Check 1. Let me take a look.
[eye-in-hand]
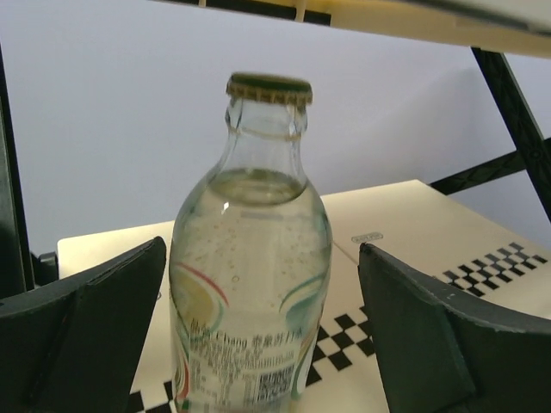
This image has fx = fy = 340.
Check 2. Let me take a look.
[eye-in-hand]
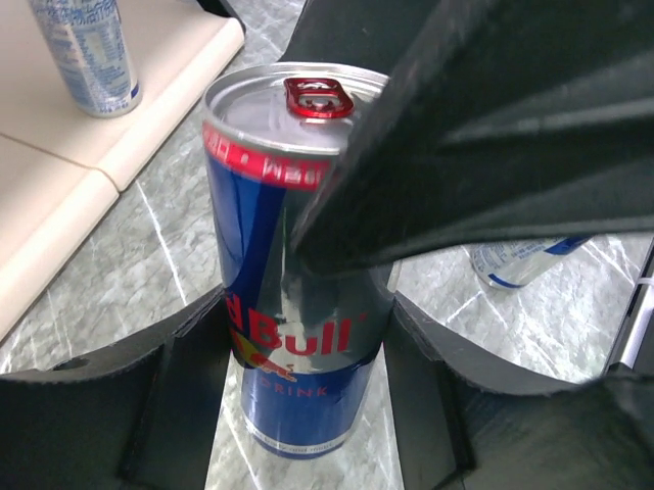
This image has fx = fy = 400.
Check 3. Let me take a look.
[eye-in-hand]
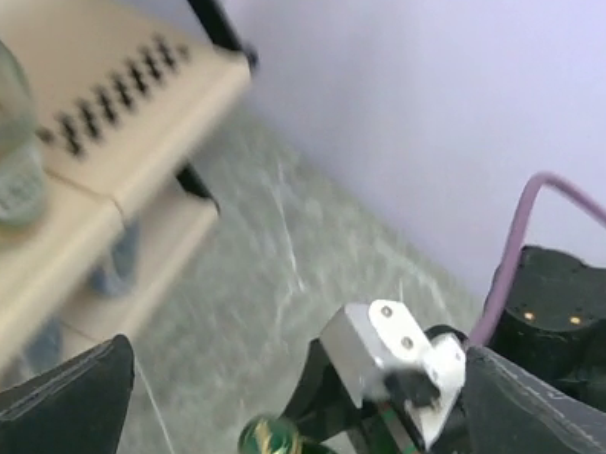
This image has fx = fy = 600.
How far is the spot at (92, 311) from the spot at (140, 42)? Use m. 0.261 meters
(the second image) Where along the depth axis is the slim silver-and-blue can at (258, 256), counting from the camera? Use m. 0.090 meters
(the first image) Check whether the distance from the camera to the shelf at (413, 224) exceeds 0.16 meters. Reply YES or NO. YES
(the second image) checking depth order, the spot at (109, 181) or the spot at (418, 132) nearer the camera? the spot at (418, 132)
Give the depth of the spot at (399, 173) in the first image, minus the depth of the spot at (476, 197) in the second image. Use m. 0.455 meters
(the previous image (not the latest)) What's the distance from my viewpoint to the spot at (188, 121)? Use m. 0.367 meters
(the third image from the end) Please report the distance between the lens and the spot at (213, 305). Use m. 0.111 meters
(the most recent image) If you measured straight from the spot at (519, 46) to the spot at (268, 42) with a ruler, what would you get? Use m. 0.367 meters
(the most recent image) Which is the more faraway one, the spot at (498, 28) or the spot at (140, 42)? the spot at (498, 28)
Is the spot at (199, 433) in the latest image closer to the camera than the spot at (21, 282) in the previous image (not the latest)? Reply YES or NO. NO
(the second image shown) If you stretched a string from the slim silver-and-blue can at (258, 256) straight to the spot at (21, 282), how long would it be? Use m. 0.240 meters
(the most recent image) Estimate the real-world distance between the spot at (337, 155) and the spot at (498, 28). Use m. 0.298 meters
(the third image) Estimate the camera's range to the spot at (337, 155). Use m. 0.888 meters
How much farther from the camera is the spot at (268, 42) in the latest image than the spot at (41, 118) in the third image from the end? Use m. 0.428 meters
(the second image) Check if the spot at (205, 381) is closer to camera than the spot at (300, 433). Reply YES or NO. YES
